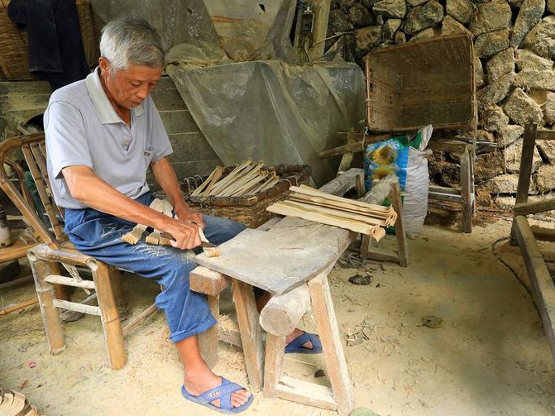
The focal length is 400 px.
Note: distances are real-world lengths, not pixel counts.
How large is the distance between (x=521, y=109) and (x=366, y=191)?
2.02 meters

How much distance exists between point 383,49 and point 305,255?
2.96 m

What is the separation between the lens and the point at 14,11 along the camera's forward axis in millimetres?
3230

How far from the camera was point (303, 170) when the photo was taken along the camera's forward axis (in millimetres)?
3502

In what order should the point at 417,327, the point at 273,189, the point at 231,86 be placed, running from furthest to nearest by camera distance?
the point at 231,86 > the point at 273,189 > the point at 417,327

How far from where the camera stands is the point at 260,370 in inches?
80.8

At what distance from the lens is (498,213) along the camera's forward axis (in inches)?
176

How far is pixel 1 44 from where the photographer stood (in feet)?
11.4

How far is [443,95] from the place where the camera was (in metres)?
4.49

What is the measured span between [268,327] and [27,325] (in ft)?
6.73

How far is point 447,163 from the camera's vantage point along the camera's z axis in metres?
4.60

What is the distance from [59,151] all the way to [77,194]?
0.71ft

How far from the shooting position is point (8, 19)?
3358 millimetres

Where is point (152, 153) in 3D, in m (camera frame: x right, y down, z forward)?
(-0.77, -0.33, 2.46)

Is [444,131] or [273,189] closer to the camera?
[273,189]

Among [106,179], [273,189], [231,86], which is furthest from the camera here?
[231,86]

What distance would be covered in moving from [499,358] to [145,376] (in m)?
1.98

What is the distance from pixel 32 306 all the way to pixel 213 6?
294 cm

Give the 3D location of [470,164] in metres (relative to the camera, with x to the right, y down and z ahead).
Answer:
(1.83, -0.42, 3.79)

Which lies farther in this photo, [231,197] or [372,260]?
[372,260]

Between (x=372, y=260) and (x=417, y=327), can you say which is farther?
(x=372, y=260)

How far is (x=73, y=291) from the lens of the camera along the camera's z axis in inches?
121

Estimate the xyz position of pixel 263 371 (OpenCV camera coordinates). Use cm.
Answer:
(-7, 84, 207)
